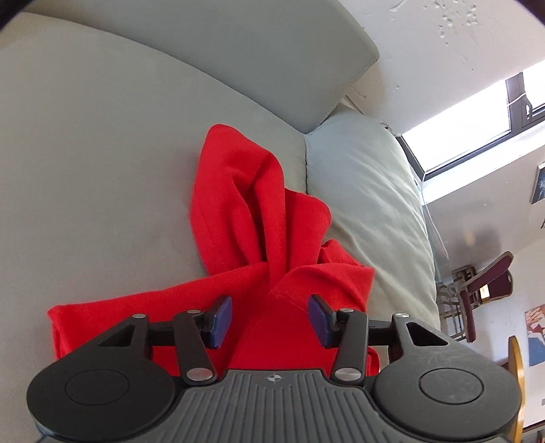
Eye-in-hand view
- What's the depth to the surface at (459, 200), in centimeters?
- 105.9 cm
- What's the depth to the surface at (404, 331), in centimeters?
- 8.0 cm
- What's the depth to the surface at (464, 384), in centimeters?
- 4.5 cm
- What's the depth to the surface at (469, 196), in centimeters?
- 102.1 cm
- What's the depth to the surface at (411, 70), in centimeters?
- 48.8 cm
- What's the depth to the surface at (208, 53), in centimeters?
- 30.2 cm
